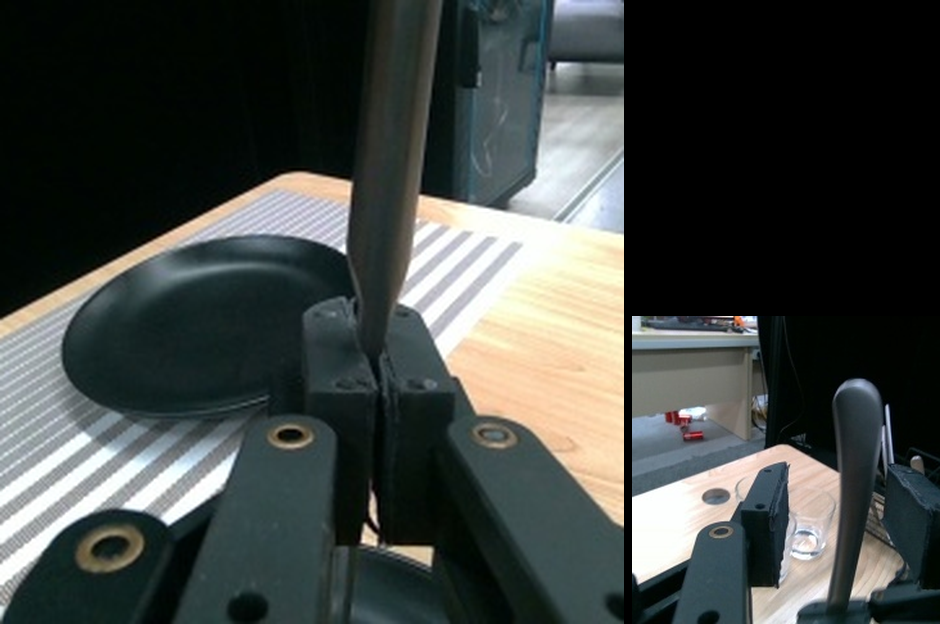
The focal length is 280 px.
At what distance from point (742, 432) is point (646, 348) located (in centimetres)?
89.3

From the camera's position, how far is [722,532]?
0.07 m

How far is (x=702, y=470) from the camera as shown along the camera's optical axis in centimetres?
178.8

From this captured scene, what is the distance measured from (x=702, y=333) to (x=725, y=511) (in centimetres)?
150.4

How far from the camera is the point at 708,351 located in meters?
1.67

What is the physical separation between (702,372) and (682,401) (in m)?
0.21

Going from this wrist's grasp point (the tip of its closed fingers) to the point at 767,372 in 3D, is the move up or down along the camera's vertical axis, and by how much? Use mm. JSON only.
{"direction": "up", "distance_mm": 564}

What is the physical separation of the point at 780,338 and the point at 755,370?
0.55 meters

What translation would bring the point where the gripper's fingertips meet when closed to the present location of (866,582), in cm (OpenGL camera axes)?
(9.2, -15.0, -26.9)

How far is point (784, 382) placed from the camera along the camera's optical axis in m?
1.55

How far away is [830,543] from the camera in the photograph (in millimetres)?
439

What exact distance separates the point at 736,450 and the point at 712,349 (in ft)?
2.22

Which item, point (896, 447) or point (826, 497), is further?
point (896, 447)

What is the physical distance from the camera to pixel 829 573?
1.282ft

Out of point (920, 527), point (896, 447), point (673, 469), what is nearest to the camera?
point (920, 527)

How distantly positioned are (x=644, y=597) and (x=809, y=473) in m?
0.55

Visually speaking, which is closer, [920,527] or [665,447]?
[920,527]

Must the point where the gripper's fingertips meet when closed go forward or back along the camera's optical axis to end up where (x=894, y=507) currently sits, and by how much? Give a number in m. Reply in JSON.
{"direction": "back", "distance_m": 0.021}

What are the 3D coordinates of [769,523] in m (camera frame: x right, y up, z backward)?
(-0.004, -0.014, -0.075)

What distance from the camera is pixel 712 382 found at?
70.49 inches

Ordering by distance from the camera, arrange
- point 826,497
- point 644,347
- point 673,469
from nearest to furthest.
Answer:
1. point 826,497
2. point 644,347
3. point 673,469

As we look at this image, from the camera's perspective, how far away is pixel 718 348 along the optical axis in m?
1.71

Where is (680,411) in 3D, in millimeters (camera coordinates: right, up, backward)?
(-875, 488, -2414)

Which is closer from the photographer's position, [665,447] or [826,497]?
[826,497]

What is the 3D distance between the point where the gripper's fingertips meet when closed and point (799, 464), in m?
0.53

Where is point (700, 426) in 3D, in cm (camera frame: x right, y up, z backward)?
(-68.0, 34.8, -232.3)

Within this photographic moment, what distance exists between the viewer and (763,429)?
7.747ft
